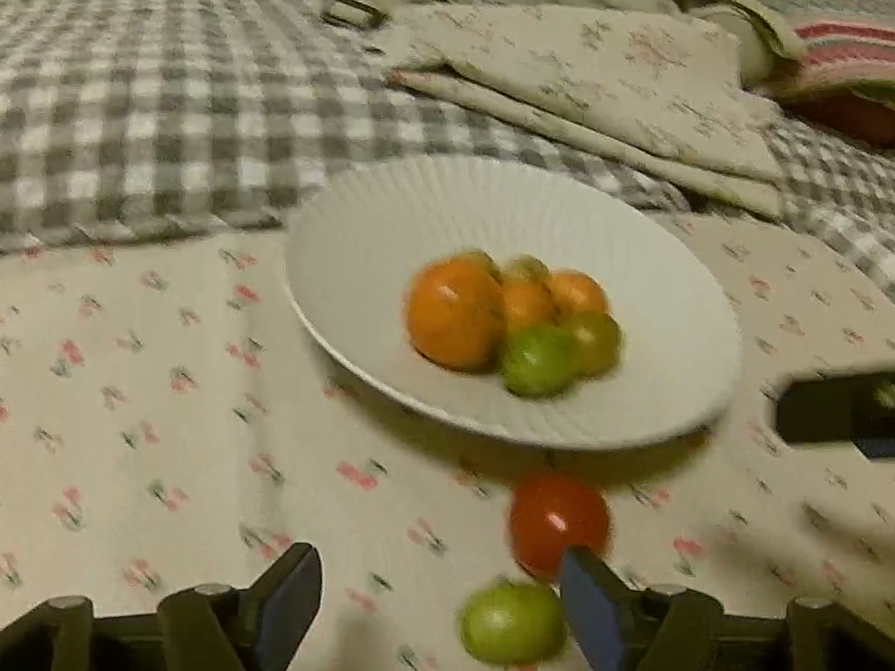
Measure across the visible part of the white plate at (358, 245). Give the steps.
Physical span ≈ 20.6 cm
Edges: (288, 239), (740, 366)
Span in pixels = √((740 - 288)² + (366 - 239)²) = 470 px
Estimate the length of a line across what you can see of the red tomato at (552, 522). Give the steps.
Physical span ≈ 3.5 cm
Edges: (511, 545), (601, 496)
Span in pixels = √((601 - 511)² + (545 - 496)²) = 102 px
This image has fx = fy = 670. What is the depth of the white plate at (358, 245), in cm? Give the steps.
Depth = focal length × physical span / span in pixels = 670 × 20.6 / 470 = 29.4 cm
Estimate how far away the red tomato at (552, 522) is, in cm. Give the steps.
Depth = focal length × physical span / span in pixels = 670 × 3.5 / 102 = 23.0 cm
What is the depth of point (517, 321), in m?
0.28
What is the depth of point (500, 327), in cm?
26.6
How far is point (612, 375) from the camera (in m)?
0.29
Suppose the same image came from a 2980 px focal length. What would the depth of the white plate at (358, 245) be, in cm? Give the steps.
Depth = focal length × physical span / span in pixels = 2980 × 20.6 / 470 = 130.6 cm
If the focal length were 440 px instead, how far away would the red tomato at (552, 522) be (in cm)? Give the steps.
Depth = focal length × physical span / span in pixels = 440 × 3.5 / 102 = 15.1 cm
